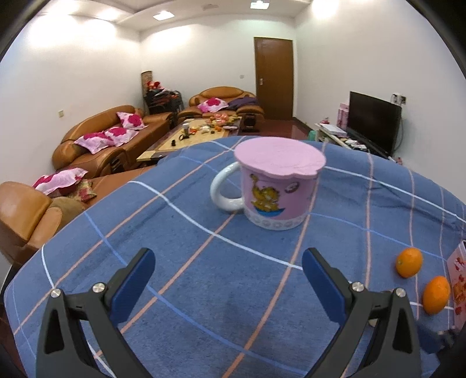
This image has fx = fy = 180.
Of the blue checked cloth and the pink mug, the more remote from the camera is the pink mug.
The width of the pink mug is 0.095 m.
distance from the blue checked cloth at [220, 301] to the pink mug at [280, 169] is roughly 0.127 m
